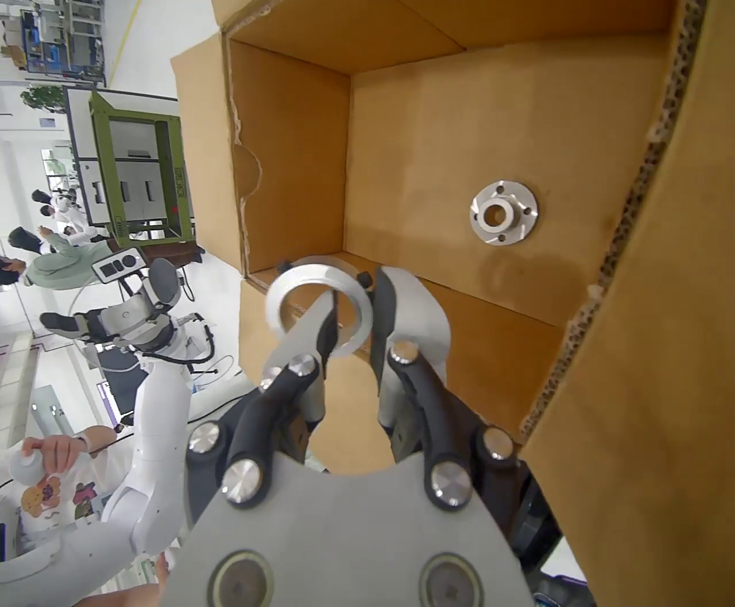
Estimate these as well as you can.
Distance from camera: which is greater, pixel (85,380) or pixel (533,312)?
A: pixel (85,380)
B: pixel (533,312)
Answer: A: pixel (85,380)
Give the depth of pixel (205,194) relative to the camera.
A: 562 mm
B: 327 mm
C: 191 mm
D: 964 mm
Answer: B: 327 mm
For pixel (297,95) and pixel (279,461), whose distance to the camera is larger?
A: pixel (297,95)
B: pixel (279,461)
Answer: A: pixel (297,95)
